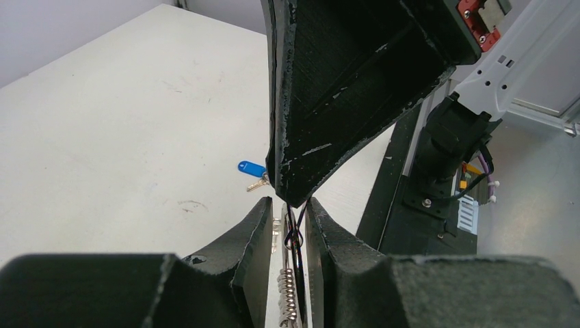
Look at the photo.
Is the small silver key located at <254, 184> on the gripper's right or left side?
left
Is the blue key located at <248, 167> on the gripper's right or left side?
left
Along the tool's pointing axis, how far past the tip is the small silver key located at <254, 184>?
roughly 7.5 inches
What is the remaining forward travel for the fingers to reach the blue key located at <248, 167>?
roughly 8.8 inches
